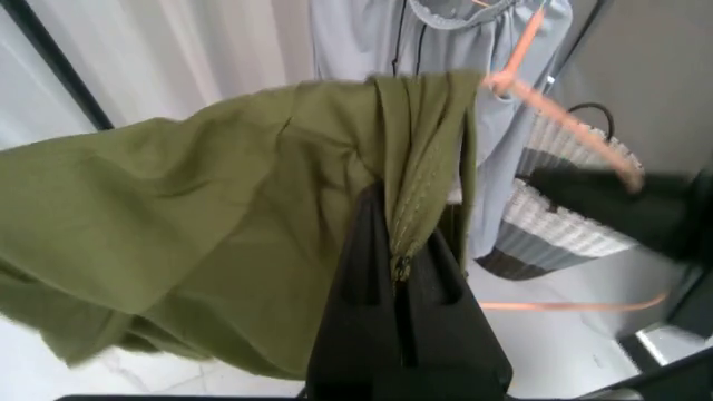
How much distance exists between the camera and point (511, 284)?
1.24 m

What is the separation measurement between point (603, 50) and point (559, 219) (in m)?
1.08

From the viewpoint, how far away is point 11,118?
3.321ft

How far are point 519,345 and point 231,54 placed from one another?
131.7cm

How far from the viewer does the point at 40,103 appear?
1.01 metres

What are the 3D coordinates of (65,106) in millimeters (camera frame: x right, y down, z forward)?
(-847, -284, 1034)

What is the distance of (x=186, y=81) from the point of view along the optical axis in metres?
1.17

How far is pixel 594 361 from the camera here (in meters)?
1.12

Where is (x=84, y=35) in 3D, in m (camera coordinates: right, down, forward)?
(-0.726, -0.452, 0.947)

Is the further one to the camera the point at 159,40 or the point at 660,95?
the point at 660,95

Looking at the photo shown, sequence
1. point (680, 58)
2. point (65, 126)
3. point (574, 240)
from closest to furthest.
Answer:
1. point (574, 240)
2. point (65, 126)
3. point (680, 58)

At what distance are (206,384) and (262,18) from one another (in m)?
1.11

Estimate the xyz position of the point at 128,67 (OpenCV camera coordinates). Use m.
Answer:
(-0.677, -0.407, 1.061)

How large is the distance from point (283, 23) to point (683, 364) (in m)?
1.22

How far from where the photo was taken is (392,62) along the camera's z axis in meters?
0.64

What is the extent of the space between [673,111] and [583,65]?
42.9 cm

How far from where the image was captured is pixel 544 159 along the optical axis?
3.791 ft

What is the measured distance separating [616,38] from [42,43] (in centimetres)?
183.2

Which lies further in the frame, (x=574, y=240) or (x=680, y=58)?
(x=680, y=58)

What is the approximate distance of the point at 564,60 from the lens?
1631 millimetres

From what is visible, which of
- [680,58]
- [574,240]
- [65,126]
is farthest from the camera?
[680,58]

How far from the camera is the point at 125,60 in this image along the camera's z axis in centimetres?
104.0
